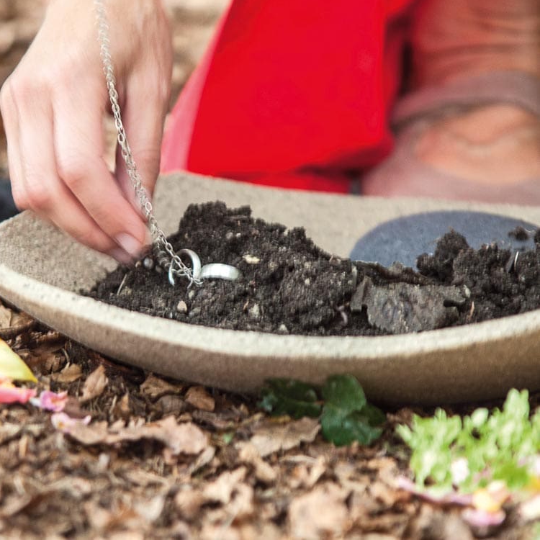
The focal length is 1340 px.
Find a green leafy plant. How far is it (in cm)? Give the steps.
Pixel: (326, 407)
Edge pixels: (264, 388), (382, 424)
Apparent span = √((382 − 264)² + (424 − 388)²) = 123 px
Real span ≈ 5.6 cm
Depth = focal length × real span ÷ apparent span = 1340 × 5.6 ÷ 123 = 61.0 cm
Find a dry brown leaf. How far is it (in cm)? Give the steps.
Pixel: (140, 432)
Edge pixels: (63, 430), (208, 439)
Apparent span = √((208 − 63)² + (439 − 430)²) = 145 px
Real span ≈ 6.7 cm
Depth = focal length × real span ÷ apparent span = 1340 × 6.7 ÷ 145 = 61.9 cm
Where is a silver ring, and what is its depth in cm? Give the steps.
Pixel: (219, 271)
Edge pixels: (200, 270), (240, 273)
Apparent span = √((240 − 200)² + (273 − 270)²) = 40 px
Real span ≈ 2.1 cm
Depth = focal length × real span ÷ apparent span = 1340 × 2.1 ÷ 40 = 70.3 cm
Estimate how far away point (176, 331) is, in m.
0.595
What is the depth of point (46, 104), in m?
0.632
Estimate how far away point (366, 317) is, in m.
0.653
